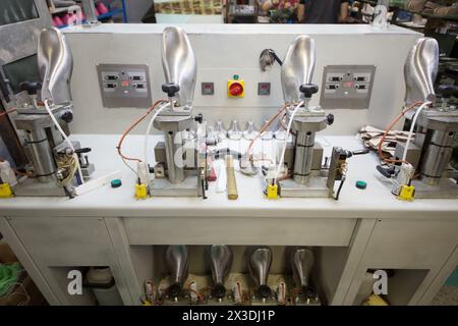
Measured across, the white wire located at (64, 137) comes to 1 centimeter.
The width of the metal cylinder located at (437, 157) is 8 centimeters.
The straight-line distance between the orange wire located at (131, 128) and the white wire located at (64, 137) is 22 centimeters.
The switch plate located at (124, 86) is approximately 22 centimeters in width.
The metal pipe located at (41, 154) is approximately 7 centimeters in width.
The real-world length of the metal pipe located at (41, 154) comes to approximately 17 centimeters.
